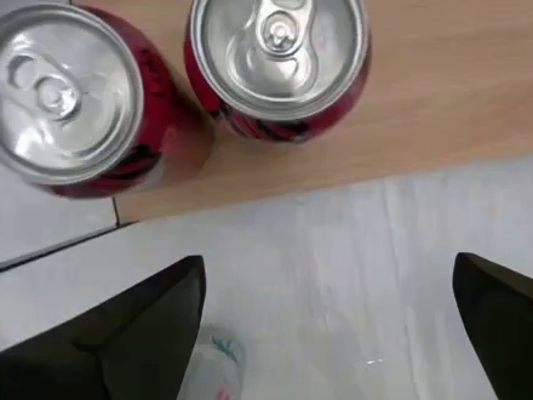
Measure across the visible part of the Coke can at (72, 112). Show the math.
Physical size ≈ 6.0 cm
Edges: (0, 163), (157, 54)
Apparent size = √((157 - 0)² + (163 - 54)²) = 191 px
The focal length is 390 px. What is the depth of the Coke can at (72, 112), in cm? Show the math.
Depth = focal length × physical size / apparent size = 390 × 6.0 / 191 = 12.3 cm
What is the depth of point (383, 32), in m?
0.241
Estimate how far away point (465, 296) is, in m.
0.102
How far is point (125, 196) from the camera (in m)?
0.242
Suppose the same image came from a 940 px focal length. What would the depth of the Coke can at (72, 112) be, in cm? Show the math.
Depth = focal length × physical size / apparent size = 940 × 6.0 / 191 = 29.5 cm
